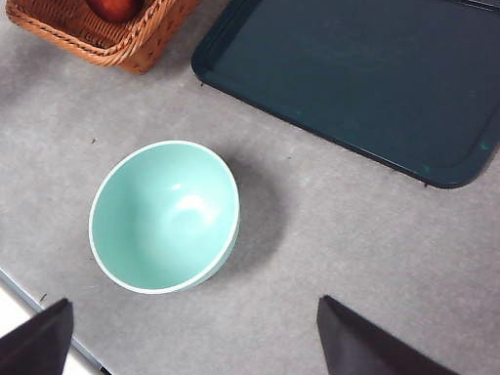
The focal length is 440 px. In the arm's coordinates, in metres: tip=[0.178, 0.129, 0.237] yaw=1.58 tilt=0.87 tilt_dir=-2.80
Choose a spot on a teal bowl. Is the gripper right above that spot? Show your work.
Teal bowl: pixel (164, 227)
Where the gripper would land: (306, 373)
Offset right in the picture: about -0.105 m
Offset up in the picture: about 0.118 m
Picture right, in the arm's axes = (cos(yaw), sin(yaw)) = (cos(1.58), sin(1.58)) = (-0.009, 1.000)
Picture up, in the arm's axes = (-sin(yaw), cos(yaw)) = (-1.000, -0.009)
Move = offset right * picture right + offset up * picture up = -0.105 * (-0.009, 1.000) + 0.118 * (-1.000, -0.009) = (-0.117, -0.106) m
Goal = tip + move = (0.178, 0.129) + (-0.117, -0.106) = (0.061, 0.023) m
Distance to move = sqrt((-0.117)^2 + (-0.106)^2) = 0.158 m
Lined up (within 0.02 m)? 0.158 >= 0.02, so no
